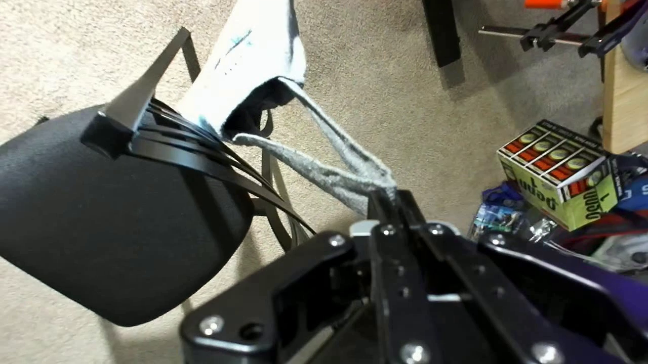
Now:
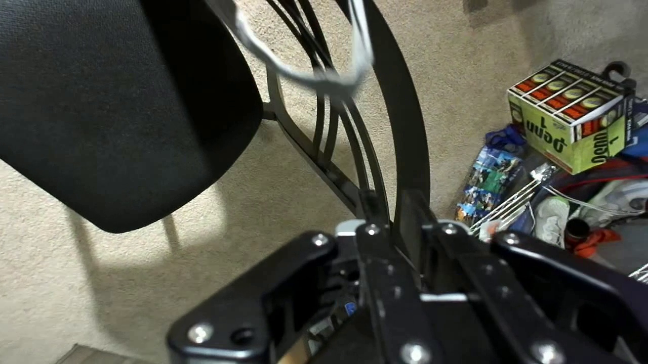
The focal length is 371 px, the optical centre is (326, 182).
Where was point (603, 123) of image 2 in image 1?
[590, 183]
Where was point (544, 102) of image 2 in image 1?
[532, 163]
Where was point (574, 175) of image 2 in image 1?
[572, 231]
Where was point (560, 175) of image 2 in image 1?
[558, 231]
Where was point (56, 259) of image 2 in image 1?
[82, 336]
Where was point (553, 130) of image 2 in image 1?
[543, 190]
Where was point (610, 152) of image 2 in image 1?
[603, 209]
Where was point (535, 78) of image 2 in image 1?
[523, 139]
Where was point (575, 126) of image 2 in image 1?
[562, 188]
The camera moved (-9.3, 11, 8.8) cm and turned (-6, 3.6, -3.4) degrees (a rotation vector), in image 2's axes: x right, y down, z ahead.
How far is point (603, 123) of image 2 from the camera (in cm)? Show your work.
In image 1: (590, 183)
Lens distortion: small
Corrected for the turn = (590, 183) rotated by (6, -3.6, 3.4) degrees = (558, 159)
Shift in x = 558 - 603 = -45 px
Pixels from centre = 558 - 326 = 232 px
Depth = (focal length * move right - pixels from centre * move ahead) / shift = (371 * (-9.3) - 232 * 8.8) / (-45) = (-3450.3 - 2041.6) / (-45) = -5491.9 / (-45) = 122.0 cm
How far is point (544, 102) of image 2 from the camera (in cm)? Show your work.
In image 1: (532, 163)
Lens distortion: small
Corrected for the turn = (532, 163) rotated by (6, -3.6, 3.4) degrees = (506, 136)
Shift in x = 506 - 544 = -38 px
Pixels from centre = 506 - 326 = 180 px
Depth = (focal length * move right - pixels from centre * move ahead) / shift = (371 * (-9.3) - 180 * 8.8) / (-38) = (-3450.3 - 1584) / (-38) = -5034.3 / (-38) = 132.5 cm
